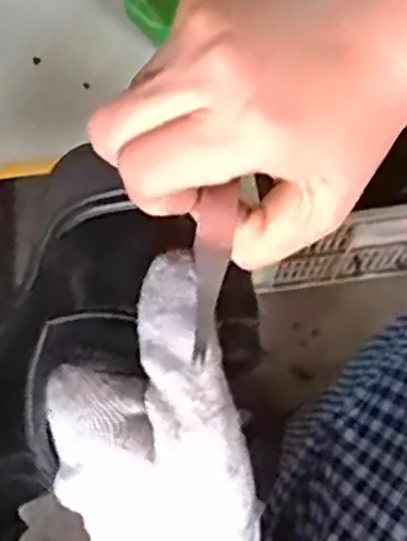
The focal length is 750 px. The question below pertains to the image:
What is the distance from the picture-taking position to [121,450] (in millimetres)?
244

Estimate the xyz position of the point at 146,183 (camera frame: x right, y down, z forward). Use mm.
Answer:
(-18, -28, 233)

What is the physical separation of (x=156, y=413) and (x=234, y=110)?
0.100 meters

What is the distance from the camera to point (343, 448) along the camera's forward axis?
32.0cm

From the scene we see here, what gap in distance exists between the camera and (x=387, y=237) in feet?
4.436

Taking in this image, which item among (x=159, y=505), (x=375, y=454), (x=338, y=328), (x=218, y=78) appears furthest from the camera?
(x=338, y=328)

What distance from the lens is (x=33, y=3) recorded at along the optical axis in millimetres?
785

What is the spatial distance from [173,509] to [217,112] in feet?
0.417

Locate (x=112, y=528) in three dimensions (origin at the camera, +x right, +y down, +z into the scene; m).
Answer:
(-0.031, 0.086, 0.257)

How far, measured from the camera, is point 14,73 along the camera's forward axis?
0.777 m

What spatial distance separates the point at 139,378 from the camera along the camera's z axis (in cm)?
25.3

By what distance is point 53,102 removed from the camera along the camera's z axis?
772mm

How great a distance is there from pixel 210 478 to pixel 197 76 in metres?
0.126

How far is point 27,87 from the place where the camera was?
0.775 m

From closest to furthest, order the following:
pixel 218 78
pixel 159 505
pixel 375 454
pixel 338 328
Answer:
1. pixel 218 78
2. pixel 159 505
3. pixel 375 454
4. pixel 338 328

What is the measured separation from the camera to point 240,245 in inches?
10.19

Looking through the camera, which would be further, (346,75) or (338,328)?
(338,328)

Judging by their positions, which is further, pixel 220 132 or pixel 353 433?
pixel 353 433

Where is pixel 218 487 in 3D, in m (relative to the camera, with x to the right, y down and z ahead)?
(0.005, 0.068, 0.243)

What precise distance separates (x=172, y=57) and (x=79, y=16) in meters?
0.599

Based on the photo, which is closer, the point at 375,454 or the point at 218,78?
the point at 218,78

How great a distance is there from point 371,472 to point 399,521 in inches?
1.11

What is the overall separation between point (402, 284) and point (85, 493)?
4.497 ft
